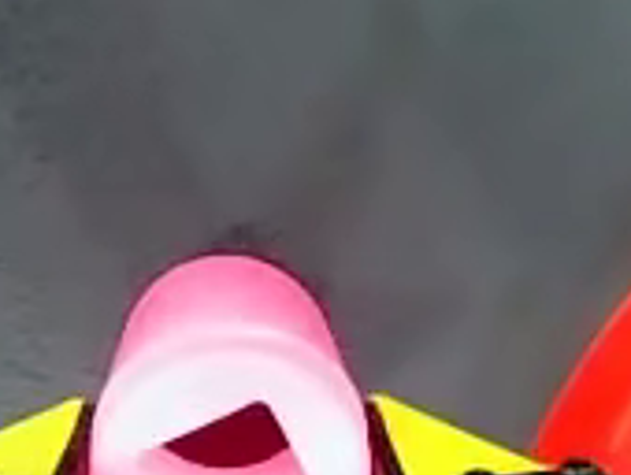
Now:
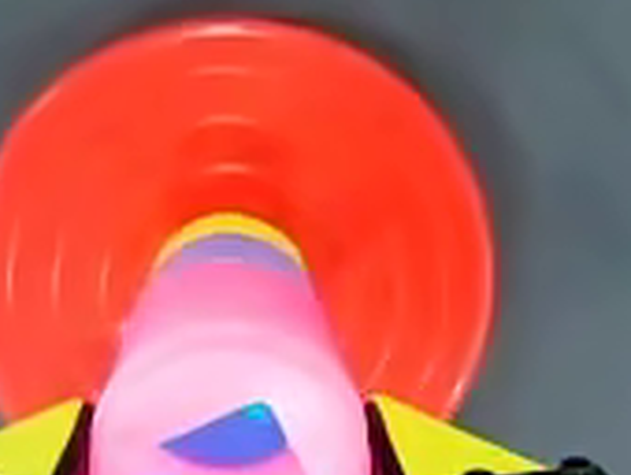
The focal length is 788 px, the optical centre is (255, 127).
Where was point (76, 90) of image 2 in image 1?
out of view
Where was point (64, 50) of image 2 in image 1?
out of view
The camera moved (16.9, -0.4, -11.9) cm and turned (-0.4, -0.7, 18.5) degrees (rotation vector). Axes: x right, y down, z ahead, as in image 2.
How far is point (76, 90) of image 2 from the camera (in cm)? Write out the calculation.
Same point in image 1: out of view, so can't triangulate
Estimated depth ≈ 23.9 cm
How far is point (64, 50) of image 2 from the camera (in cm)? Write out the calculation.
Same point in image 1: out of view, so can't triangulate
Estimated depth ≈ 25.9 cm
